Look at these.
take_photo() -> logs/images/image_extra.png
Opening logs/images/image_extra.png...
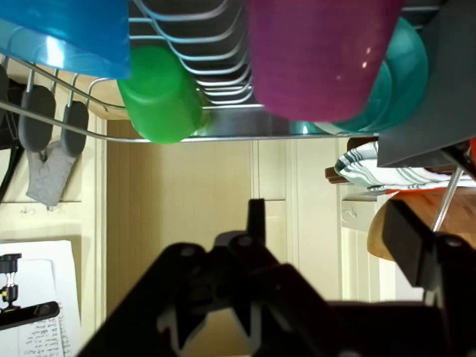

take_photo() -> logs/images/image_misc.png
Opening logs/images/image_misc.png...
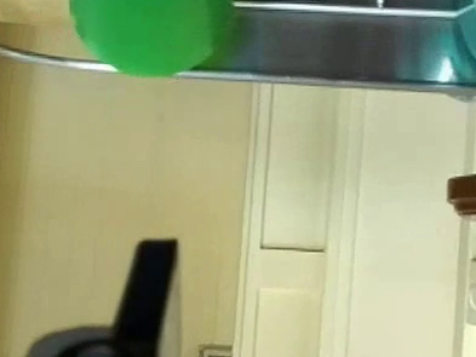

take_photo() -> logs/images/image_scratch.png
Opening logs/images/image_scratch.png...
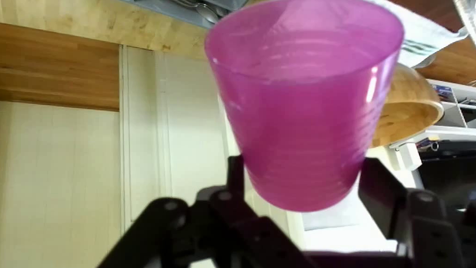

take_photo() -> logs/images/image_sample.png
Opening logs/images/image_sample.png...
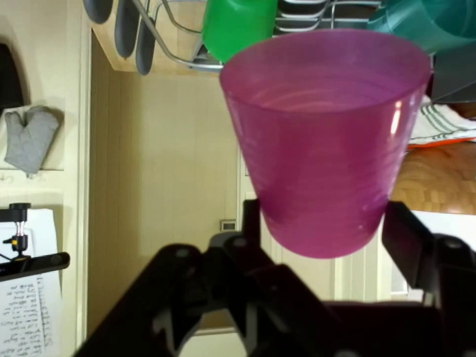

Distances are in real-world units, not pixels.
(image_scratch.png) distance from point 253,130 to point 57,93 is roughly 9.6 ft
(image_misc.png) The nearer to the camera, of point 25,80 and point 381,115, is point 381,115.
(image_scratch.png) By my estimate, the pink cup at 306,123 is 0.4 ft from the camera.
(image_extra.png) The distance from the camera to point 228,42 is 0.8 ft.
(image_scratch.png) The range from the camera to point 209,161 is 6.8 ft.
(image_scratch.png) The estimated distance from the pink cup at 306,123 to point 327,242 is 7.5 ft.
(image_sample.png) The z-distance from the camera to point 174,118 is 9.5 ft.
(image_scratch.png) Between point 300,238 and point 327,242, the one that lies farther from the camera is point 327,242.
